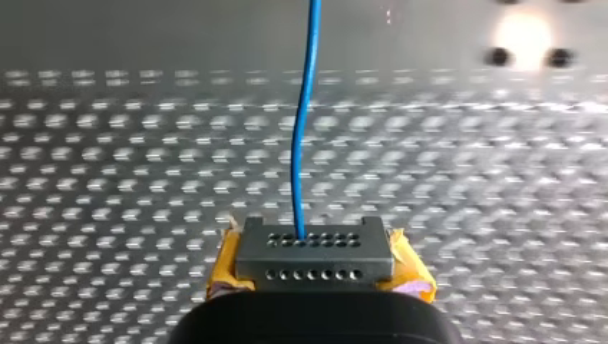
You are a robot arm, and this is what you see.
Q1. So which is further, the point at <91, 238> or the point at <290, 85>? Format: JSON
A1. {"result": "point at <91, 238>"}

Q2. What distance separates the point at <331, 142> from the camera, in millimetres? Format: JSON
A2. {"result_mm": 248}

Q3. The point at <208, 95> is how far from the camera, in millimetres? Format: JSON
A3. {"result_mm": 244}

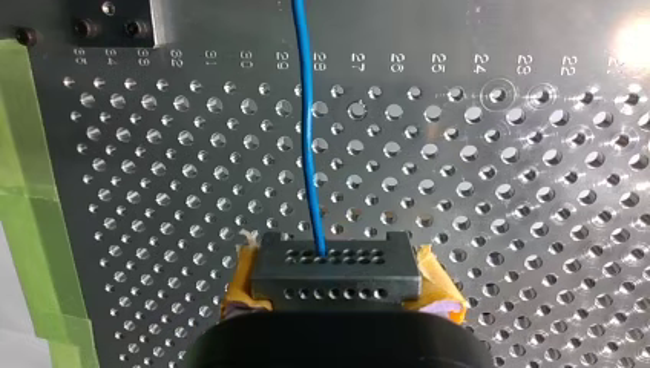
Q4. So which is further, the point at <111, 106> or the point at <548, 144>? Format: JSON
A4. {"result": "point at <111, 106>"}

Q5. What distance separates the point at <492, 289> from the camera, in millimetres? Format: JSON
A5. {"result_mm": 270}

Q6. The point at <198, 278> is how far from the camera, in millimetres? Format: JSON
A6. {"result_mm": 306}

